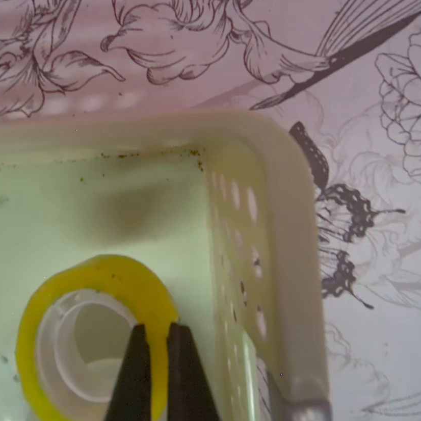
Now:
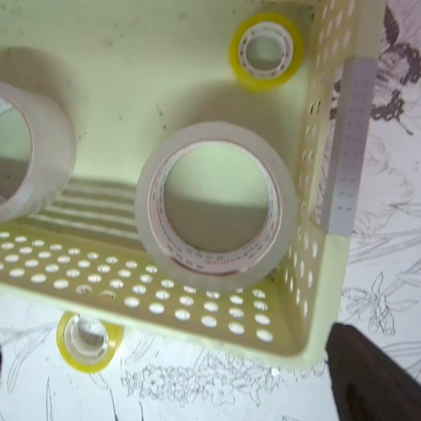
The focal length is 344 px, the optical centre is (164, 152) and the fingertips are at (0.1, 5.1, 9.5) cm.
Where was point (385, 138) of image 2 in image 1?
[339, 321]
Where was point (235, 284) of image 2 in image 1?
out of view
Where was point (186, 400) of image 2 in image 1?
out of view
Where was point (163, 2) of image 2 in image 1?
out of view
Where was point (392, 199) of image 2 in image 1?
[364, 400]
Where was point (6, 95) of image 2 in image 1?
out of view
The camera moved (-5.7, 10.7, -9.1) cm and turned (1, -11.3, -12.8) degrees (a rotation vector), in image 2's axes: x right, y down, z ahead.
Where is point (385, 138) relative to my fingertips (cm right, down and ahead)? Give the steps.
In image 1: (339, 321)
Lens distortion: small
Without the rotation = (339, 321) rotated by (-1, 11.3, 12.8) degrees = (386, 397)
Parallax in y = 397 - 138 = 259 px
Pixels from centre = 397 - 152 = 245 px
Depth = (focal length × move down - pixels from centre × move ahead) / parallax = (344 × 10.7 - 245 × (-9.1)) / 259 = (3680.8 - (-2229.5)) / 259 = 5910.3 / 259 = 22.8 cm
Right of the camera = (x - centre x) × depth / focal length = (385 - 164) × 22.8 / 344 = 14.6 cm
Down from the camera = (y - centre y) × depth / focal length = (138 - 152) × 22.8 / 344 = -0.9 cm
From the fingertips = (right, down, depth) - fingertips = (14.6, -0.9, 22.8) - (0.1, 5.1, 9.5) = (14.5, -6.0, 13.3) cm
Between the fingers? no
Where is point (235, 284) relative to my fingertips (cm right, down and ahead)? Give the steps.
In image 1: out of view, so can't triangulate
Depth ≈ 20.7 cm
Right of the camera ≈ 4.2 cm
Down from the camera ≈ 7.4 cm
From the fingertips = (right, down, depth) - fingertips = (4.2, 7.4, 20.7) - (0.1, 5.1, 9.5) = (4.1, 2.3, 11.2) cm
Between the fingers? no
